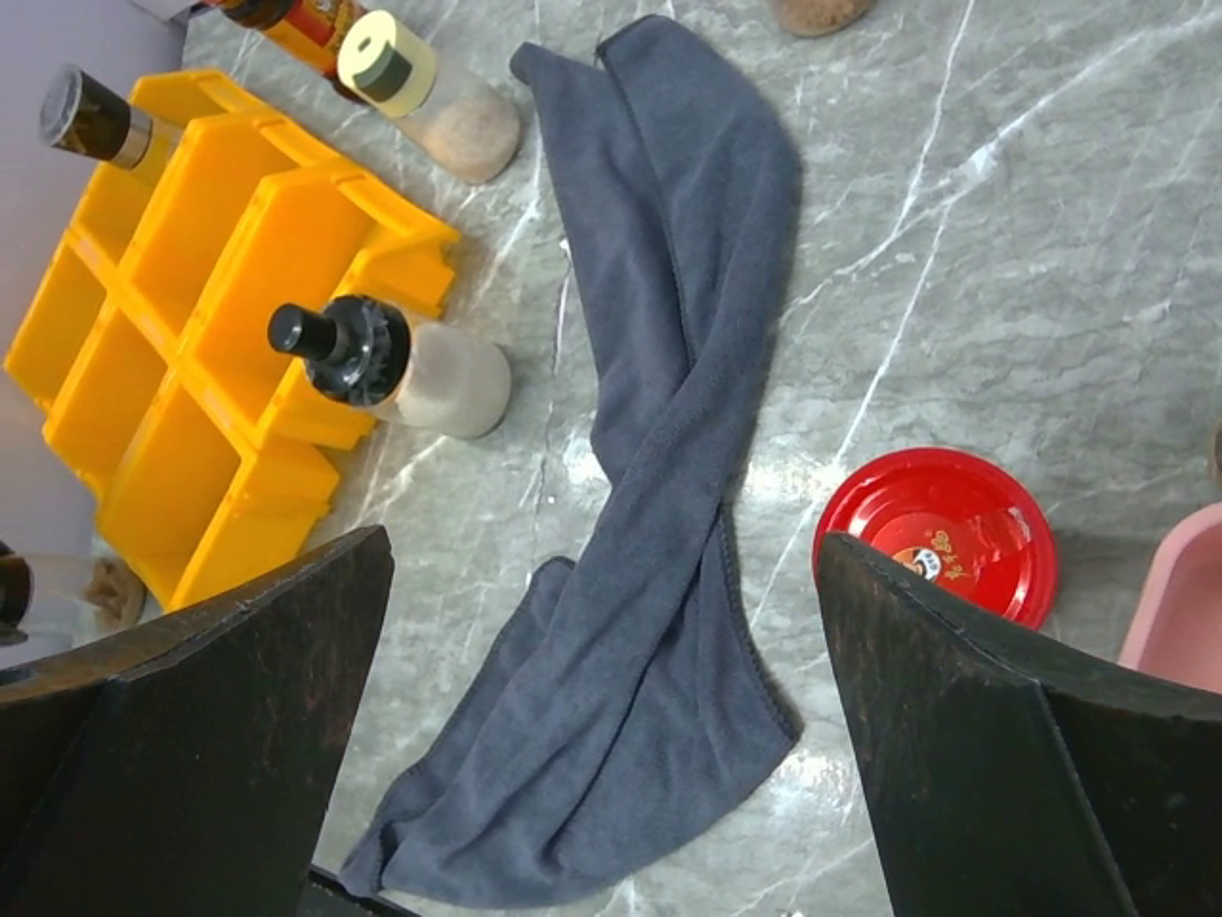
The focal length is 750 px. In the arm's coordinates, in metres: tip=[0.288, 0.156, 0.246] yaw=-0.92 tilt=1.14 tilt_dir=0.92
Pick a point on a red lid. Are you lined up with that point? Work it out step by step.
Red lid: at (944, 511)
Going straight down, the gripper lands at: (873, 579)
Gap right in the picture ≈ 0.052 m
Gap up in the picture ≈ 0.015 m
Picture right, in the arm's axes = (cos(yaw), sin(yaw)) = (cos(-0.92), sin(-0.92)) = (0.606, -0.796)
Picture up, in the arm's axes = (-sin(yaw), cos(yaw)) = (0.796, 0.606)
Move = gap right * picture right + gap up * picture up = 0.052 * (0.606, -0.796) + 0.015 * (0.796, 0.606) = (0.043, -0.032) m
New position = tip + move = (0.288, 0.156) + (0.043, -0.032) = (0.331, 0.124) m
Length of the move = sqrt(0.043^2 + (-0.032)^2) = 0.054 m
Lined up (within 0.02 m)? 0.054 >= 0.02, so no
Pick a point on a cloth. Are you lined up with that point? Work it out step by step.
Cloth: at (621, 717)
Going straight down, the gripper lands at: (873, 579)
Gap right in the picture ≈ -0.126 m
Gap up in the picture ≈ -0.068 m
Picture right, in the arm's axes = (cos(yaw), sin(yaw)) = (cos(-0.92), sin(-0.92)) = (0.606, -0.796)
Picture up, in the arm's axes = (-sin(yaw), cos(yaw)) = (0.796, 0.606)
Move = gap right * picture right + gap up * picture up = -0.126 * (0.606, -0.796) + (-0.068) * (0.796, 0.606) = (-0.130, 0.059) m
New position = tip + move = (0.288, 0.156) + (-0.130, 0.059) = (0.158, 0.215) m
Length of the move = sqrt((-0.130)^2 + 0.059^2) = 0.143 m
Lined up (within 0.02 m)? 0.143 >= 0.02, so no
